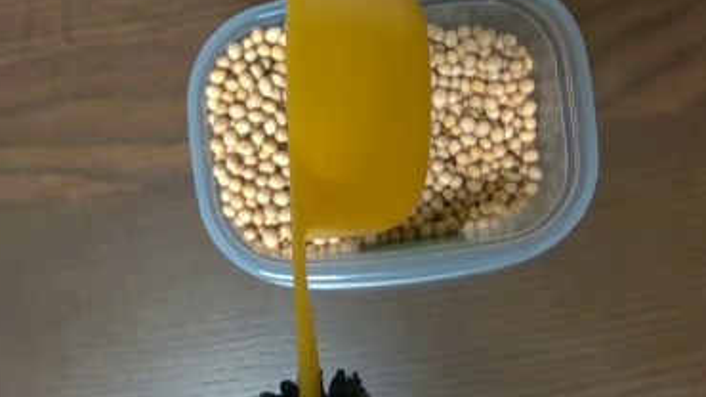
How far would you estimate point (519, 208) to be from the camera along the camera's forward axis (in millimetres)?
282

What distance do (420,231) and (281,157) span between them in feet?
0.23

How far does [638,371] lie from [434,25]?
0.650 feet

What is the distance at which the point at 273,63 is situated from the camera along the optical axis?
0.840ft

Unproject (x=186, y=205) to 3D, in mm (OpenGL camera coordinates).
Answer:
(-90, -4, -325)

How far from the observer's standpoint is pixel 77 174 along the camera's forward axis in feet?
1.07

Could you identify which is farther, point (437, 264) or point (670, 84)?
point (670, 84)

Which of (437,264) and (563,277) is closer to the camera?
(437,264)

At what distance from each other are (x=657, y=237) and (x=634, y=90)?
0.07 metres

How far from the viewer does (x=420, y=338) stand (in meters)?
0.32

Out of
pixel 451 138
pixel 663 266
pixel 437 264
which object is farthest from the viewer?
pixel 663 266

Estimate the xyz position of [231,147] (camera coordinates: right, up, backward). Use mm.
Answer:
(-50, 21, -252)

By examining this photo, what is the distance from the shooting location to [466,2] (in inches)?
10.09

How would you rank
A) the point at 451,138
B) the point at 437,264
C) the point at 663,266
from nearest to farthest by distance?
the point at 437,264, the point at 451,138, the point at 663,266

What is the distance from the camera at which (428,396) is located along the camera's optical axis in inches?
12.61

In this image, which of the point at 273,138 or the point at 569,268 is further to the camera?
the point at 569,268

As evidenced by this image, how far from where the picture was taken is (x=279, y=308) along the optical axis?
0.32 metres

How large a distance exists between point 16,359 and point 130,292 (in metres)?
0.08

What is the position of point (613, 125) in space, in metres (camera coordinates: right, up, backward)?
(0.128, 0.036, -0.320)

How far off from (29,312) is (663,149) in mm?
343

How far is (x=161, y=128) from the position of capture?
325 millimetres

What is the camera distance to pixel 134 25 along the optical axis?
0.33 metres

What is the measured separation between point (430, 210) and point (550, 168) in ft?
0.17
